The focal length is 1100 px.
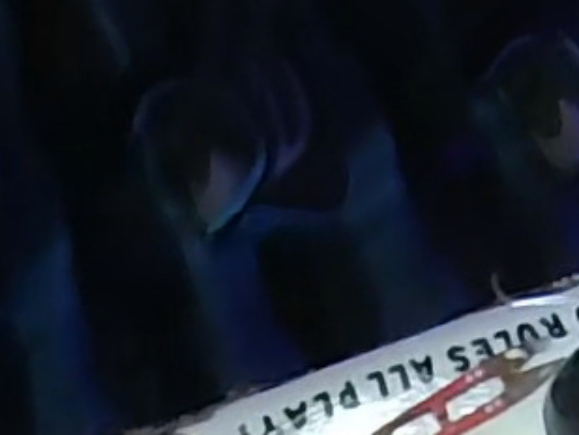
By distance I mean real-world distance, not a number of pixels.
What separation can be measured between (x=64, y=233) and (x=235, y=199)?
0.338 feet

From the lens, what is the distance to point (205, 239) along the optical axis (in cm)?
60.5

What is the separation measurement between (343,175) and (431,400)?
173mm

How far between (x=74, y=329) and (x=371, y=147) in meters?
0.194

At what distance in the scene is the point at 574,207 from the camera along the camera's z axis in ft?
1.968

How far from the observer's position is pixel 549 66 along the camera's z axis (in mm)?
629

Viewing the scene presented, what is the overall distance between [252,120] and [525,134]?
158 mm

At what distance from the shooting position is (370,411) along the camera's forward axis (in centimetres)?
49.5

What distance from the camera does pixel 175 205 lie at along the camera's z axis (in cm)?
61.7

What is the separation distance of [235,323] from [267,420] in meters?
0.094

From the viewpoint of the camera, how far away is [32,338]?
596 mm

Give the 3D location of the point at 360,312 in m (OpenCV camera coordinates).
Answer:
(0.039, 0.052, 0.604)

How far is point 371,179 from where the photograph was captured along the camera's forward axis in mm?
629

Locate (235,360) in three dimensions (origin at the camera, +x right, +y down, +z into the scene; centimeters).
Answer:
(-2.7, 7.3, 56.6)

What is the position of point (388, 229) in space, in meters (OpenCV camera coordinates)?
(0.057, 0.007, 0.622)

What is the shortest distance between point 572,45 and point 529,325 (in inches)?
7.68

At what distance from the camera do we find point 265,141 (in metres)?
0.608

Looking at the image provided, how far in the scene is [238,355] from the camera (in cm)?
56.9
